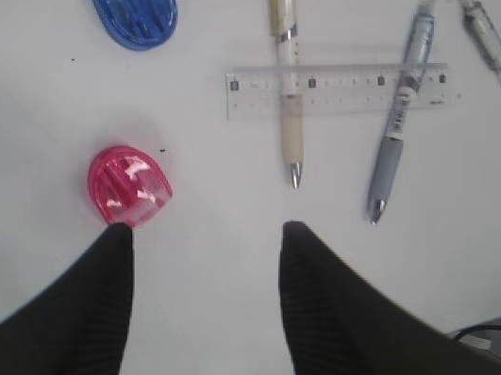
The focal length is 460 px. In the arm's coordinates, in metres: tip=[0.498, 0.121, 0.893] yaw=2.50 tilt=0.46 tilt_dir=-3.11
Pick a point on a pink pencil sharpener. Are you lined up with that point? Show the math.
Pink pencil sharpener: pixel (130, 186)
Going straight down, the gripper lands at: (121, 179)
Error right in the image ≈ 0.004 m
Error up in the image ≈ -0.004 m
Image right, in the arm's axes = (cos(yaw), sin(yaw)) = (cos(2.50), sin(2.50)) = (-0.801, 0.598)
Image up, in the arm's axes = (-sin(yaw), cos(yaw)) = (-0.598, -0.801)
Move = error right * image right + error up * image up = 0.004 * (-0.801, 0.598) + (-0.004) * (-0.598, -0.801) = (-0.001, 0.006) m
Target = tip + move = (0.498, 0.121) + (-0.001, 0.006) = (0.497, 0.127) m
Length of the move = sqrt((-0.001)^2 + 0.006^2) = 0.006 m
Lined up (within 0.02 m)? 0.006 < 0.02, so yes
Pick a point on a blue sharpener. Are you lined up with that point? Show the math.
Blue sharpener: pixel (135, 5)
Going straight down, the gripper lands at: (121, 179)
Error right in the image ≈ 0.007 m
Error up in the image ≈ 0.084 m
Image right, in the arm's axes = (cos(yaw), sin(yaw)) = (cos(2.50), sin(2.50)) = (-0.801, 0.598)
Image up, in the arm's axes = (-sin(yaw), cos(yaw)) = (-0.598, -0.801)
Move = error right * image right + error up * image up = 0.007 * (-0.801, 0.598) + 0.084 * (-0.598, -0.801) = (-0.056, -0.063) m
Target = tip + move = (0.498, 0.121) + (-0.056, -0.063) = (0.442, 0.058) m
Length of the move = sqrt((-0.056)^2 + (-0.063)^2) = 0.084 m
Lined up (within 0.02 m)? 0.084 >= 0.02, so no
